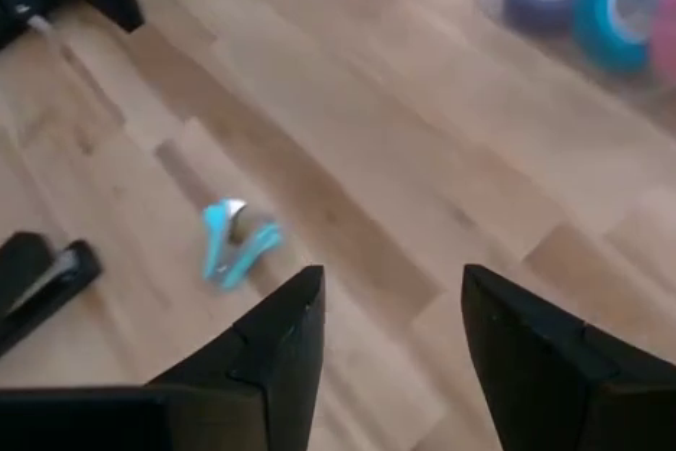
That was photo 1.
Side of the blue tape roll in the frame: right.
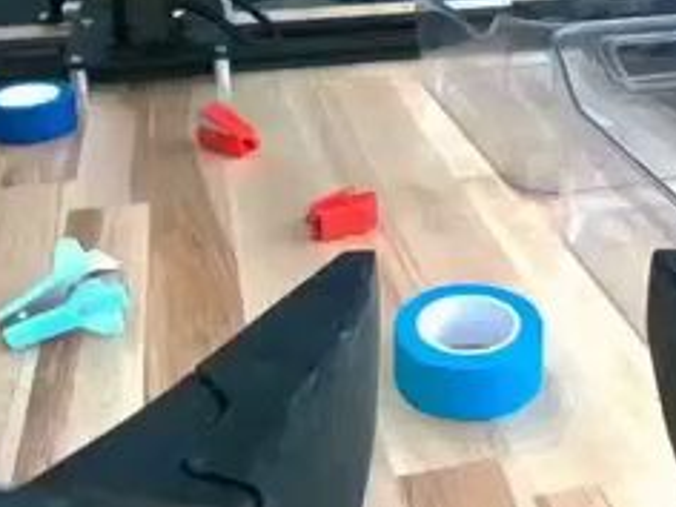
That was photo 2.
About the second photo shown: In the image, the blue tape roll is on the right.
